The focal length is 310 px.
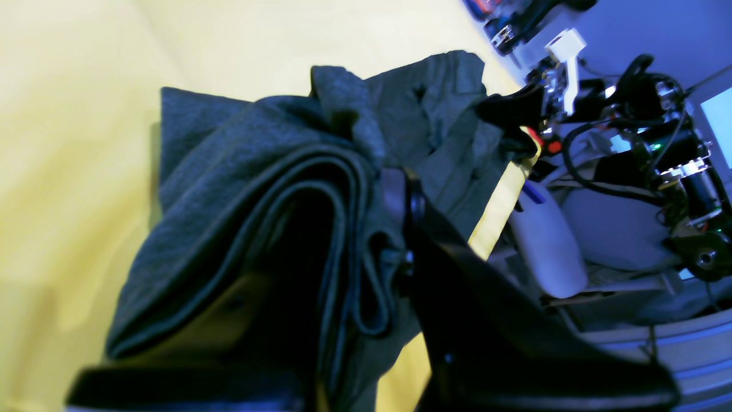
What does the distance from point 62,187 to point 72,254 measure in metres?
0.028

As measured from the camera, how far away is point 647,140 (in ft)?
1.316

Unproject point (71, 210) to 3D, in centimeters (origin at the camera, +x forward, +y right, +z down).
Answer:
(12.3, -12.0, 0.0)

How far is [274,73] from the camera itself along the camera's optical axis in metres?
0.234

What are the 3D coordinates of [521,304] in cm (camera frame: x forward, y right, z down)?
(6.4, 3.1, 1.9)

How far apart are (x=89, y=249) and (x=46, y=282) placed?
0.66 inches

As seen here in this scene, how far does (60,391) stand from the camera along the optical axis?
4.09 inches

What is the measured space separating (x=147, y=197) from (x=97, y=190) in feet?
0.059

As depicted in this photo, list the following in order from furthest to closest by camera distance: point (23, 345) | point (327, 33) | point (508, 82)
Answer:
point (508, 82)
point (327, 33)
point (23, 345)

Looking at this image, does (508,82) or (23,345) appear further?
(508,82)

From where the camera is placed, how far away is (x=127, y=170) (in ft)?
0.459

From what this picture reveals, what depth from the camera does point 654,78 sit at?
1.247 ft

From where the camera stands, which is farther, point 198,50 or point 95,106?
point 198,50

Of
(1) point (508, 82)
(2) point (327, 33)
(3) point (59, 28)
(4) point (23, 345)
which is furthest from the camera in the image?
(1) point (508, 82)

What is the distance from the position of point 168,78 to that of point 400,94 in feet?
0.729

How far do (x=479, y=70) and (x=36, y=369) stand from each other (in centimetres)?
58.6

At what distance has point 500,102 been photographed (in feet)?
1.442

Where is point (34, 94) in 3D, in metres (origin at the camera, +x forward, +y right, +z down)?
(0.129, -0.144, -0.049)

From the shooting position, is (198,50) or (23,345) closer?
(23,345)

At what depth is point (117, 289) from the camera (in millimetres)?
123

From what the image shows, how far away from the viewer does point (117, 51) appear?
159 mm

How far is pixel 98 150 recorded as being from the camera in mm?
136

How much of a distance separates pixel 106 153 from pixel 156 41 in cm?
8.2
